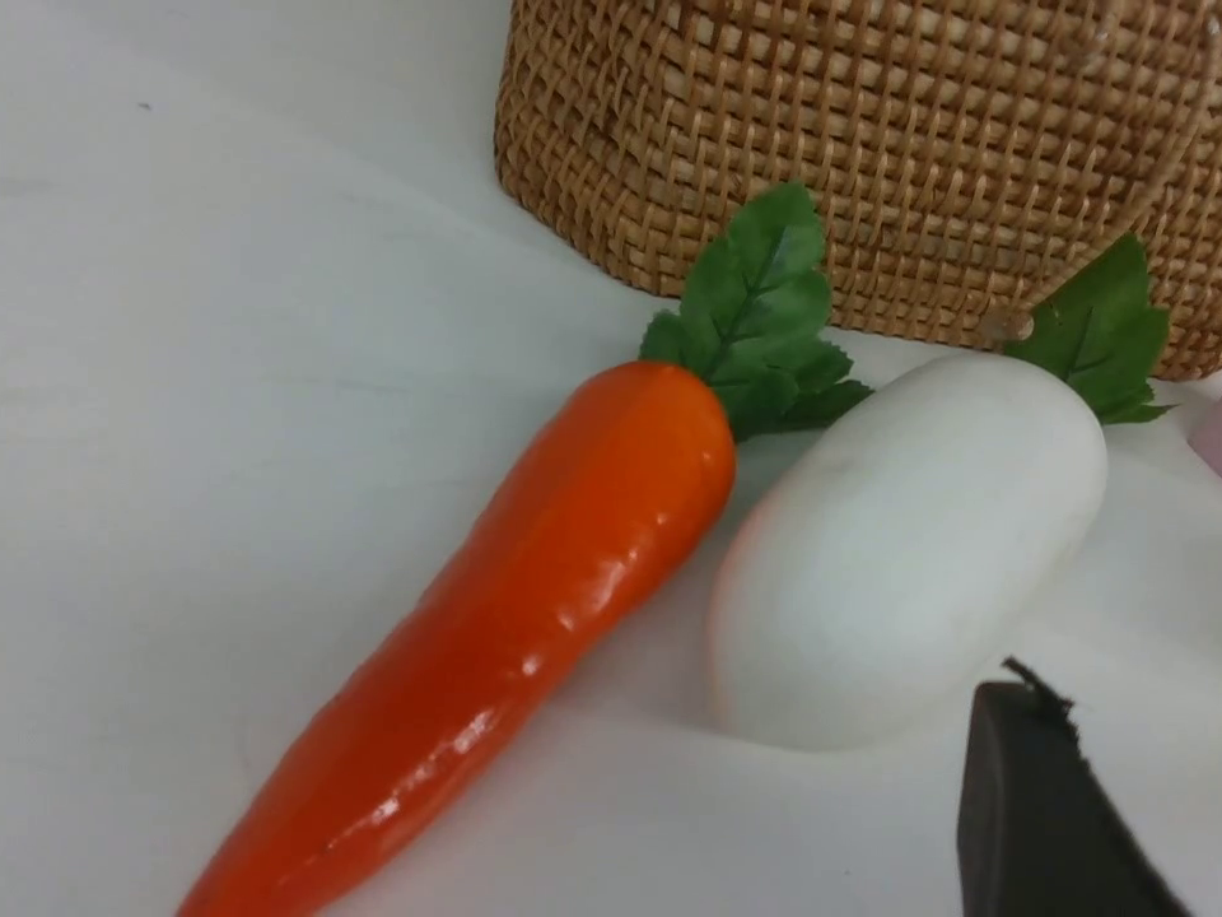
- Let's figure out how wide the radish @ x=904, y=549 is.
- Approximately 5.4 cm.
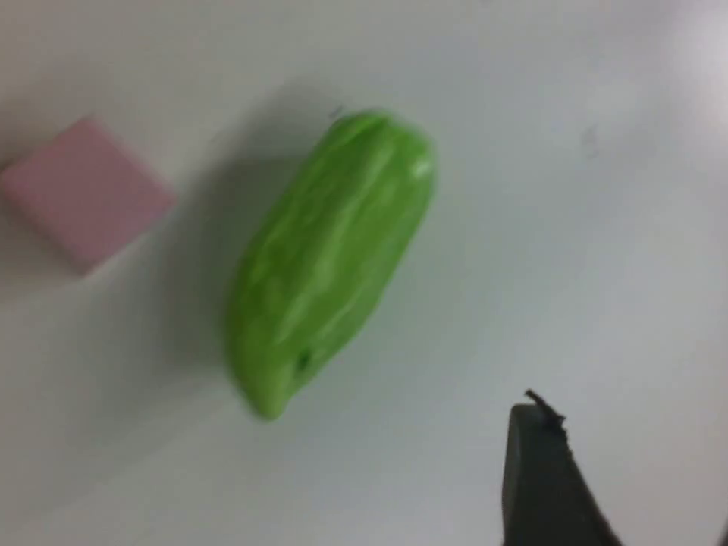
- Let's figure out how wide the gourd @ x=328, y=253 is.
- Approximately 4.7 cm.
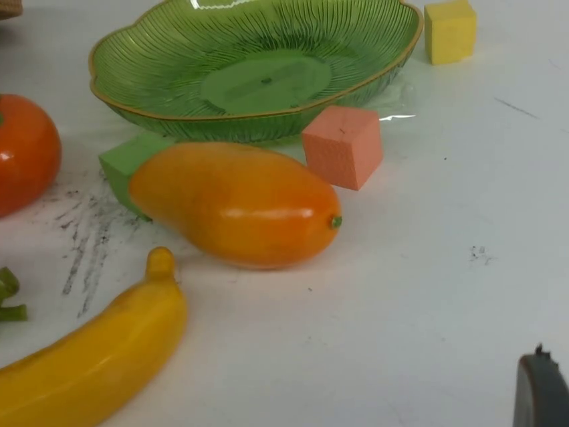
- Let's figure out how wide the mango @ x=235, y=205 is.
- Approximately 6.1 cm.
